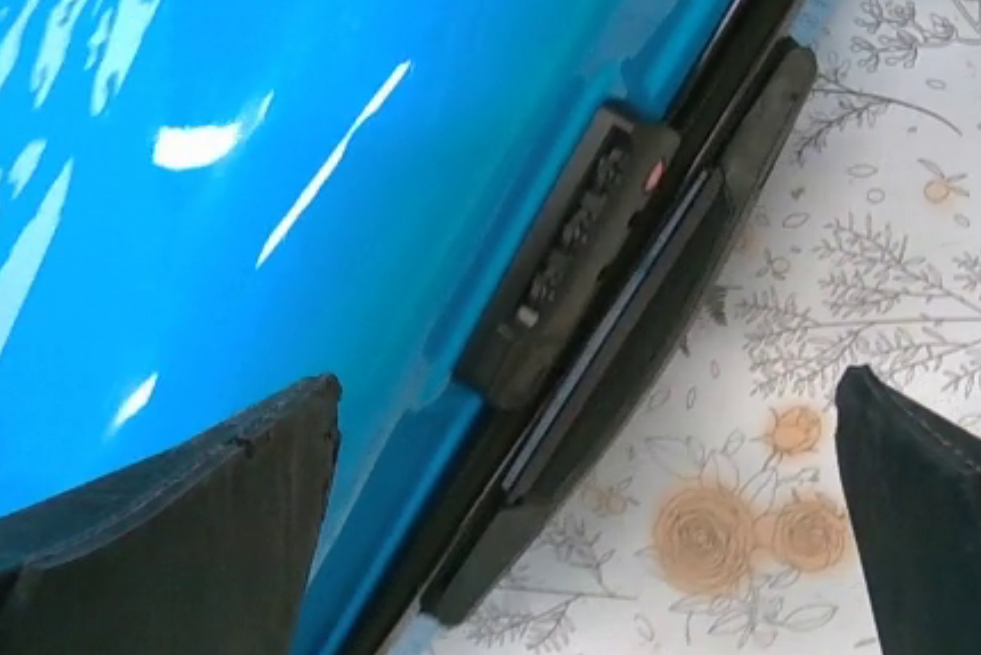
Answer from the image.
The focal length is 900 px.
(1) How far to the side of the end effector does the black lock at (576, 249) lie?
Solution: 0.3 cm to the left.
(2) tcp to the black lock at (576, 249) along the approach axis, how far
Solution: Around 6.6 cm.
